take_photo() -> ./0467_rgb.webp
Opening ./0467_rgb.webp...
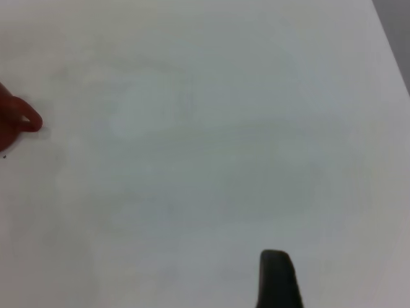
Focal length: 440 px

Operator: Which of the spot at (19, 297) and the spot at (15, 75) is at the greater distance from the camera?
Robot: spot at (15, 75)
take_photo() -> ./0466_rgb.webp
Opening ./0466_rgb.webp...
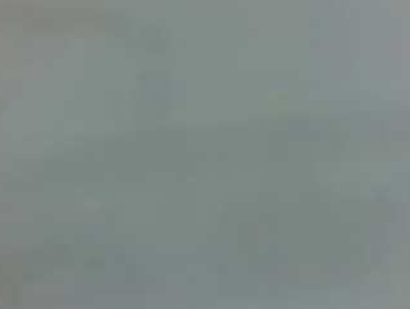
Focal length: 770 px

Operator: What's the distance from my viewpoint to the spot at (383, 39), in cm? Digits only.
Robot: 60.8
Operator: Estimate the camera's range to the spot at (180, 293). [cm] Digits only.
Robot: 50.3
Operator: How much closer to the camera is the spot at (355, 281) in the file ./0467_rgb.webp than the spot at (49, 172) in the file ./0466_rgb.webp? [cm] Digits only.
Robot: 8.7
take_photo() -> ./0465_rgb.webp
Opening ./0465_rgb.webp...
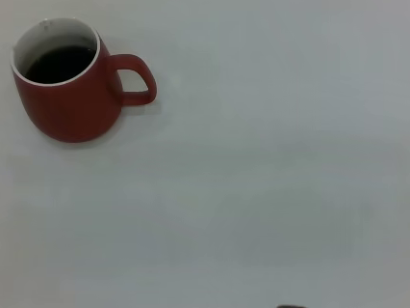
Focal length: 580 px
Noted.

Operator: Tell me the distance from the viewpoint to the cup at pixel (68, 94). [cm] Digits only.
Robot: 50.9
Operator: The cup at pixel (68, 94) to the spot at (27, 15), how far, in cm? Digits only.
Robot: 20.2
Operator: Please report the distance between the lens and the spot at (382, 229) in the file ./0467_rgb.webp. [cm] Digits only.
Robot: 49.2
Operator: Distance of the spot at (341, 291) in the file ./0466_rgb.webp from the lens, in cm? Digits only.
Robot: 50.2
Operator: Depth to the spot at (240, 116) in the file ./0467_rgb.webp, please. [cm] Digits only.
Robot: 57.4
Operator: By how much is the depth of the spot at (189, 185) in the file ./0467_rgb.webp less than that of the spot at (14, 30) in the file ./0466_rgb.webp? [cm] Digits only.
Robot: 9.4
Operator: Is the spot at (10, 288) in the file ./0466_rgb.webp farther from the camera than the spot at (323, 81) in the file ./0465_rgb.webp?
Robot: no
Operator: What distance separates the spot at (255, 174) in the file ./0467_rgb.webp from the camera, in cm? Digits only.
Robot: 53.2
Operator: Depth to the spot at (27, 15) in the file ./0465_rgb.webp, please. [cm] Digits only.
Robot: 66.4
